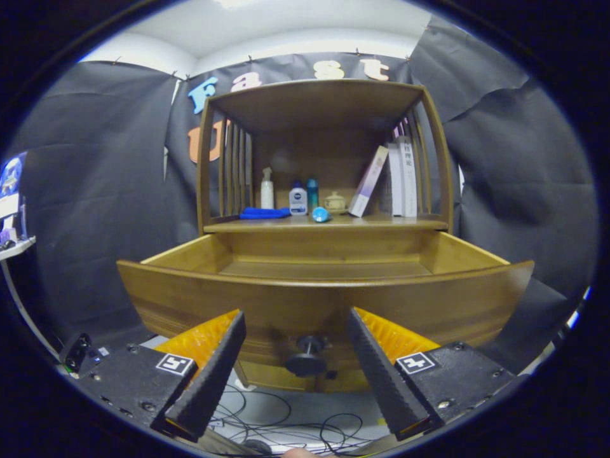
(1) When you look at this photo, can you tell me which of the two, the spot at pixel (x=380, y=271) or the white spray bottle, is positioned farther away from the camera that took it? Write 'none' for anything that's not in the picture.
Solution: The white spray bottle sits farther back.
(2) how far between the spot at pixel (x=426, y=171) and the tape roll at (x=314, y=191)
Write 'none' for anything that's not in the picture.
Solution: none
(3) From this vantage point, how far off is the spot at pixel (x=176, y=328)?
Solution: 7.3 in from the camera.
(4) How far would I have to move to get from the spot at pixel (x=307, y=119) to the white-and-blue bottle at (x=297, y=200) in a straight line? Write 'none' for anything that's not in the picture.
Solution: Somewhere around 12.8 in.
(5) Camera distance of the small pot? Write 'none' for anything that's not in the picture.
Solution: About 25.2 in from the camera.
